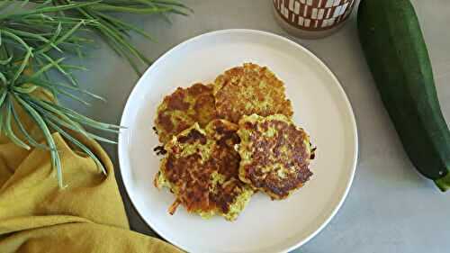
Input: I want to know how far the long grass-like leaf @ (47,138) is from the camera. I need it in millimetres.
Output: 832 mm
Input: What is the distance between the camera and the spot at (268,129) (millimetres)?
Output: 882 mm
Input: the depth at the spot at (116,205) (millimetres)?
Output: 890 mm
Input: Guess how far the golden brown fritter @ (205,171) is from the lens. I need it in millimetres.
Output: 883 mm
Input: Give the 3D distance separating the golden brown fritter @ (205,171) and the long grass-like leaf @ (47,138). I need it in millimetres.
Output: 163 mm
Input: Determine the distance from the spot at (157,139) to the spot at (116,205). I need it in millimetres.
Output: 88 mm
